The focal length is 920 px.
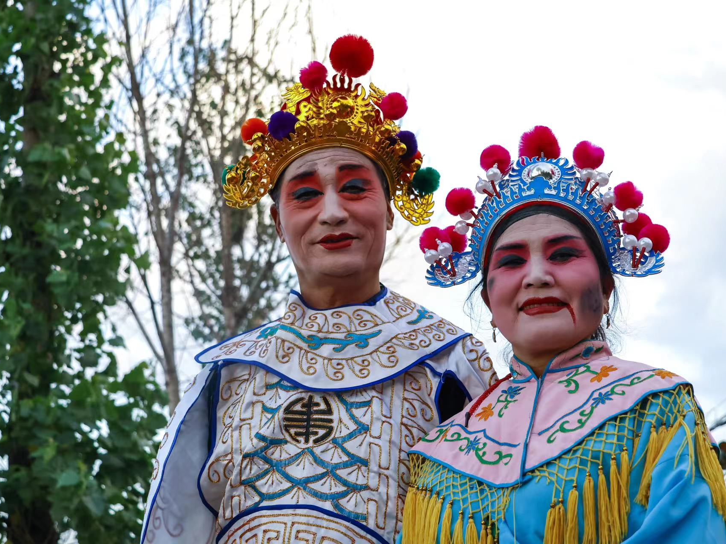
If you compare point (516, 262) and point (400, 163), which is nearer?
point (516, 262)

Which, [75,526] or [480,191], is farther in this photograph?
[75,526]

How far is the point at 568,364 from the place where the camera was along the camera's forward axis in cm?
255

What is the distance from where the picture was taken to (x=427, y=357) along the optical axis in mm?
3025

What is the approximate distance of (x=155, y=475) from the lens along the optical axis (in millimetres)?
3023

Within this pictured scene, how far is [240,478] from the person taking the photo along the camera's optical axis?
2869 mm

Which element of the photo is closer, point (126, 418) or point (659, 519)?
point (659, 519)

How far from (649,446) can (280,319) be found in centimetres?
144

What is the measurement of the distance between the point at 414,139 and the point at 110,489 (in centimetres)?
245

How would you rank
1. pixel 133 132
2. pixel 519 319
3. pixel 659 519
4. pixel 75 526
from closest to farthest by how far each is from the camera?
pixel 659 519, pixel 519 319, pixel 75 526, pixel 133 132

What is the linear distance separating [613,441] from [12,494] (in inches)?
135

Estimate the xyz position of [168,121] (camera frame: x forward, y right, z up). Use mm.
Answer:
(8939, -1877, 1449)

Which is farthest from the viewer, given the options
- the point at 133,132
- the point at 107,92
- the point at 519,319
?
the point at 133,132

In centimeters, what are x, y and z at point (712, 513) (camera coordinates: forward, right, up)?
(211, 80, -55)

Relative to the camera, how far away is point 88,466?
4738 millimetres

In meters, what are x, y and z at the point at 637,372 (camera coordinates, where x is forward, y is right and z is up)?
(2.40, 0.72, -0.26)

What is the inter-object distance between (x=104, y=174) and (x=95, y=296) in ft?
2.29

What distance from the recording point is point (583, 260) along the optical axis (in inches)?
102

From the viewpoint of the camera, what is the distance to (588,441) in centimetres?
229

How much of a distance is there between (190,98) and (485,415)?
6768 millimetres

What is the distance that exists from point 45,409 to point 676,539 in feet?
11.4

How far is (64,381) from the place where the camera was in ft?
16.0

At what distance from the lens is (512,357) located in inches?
109
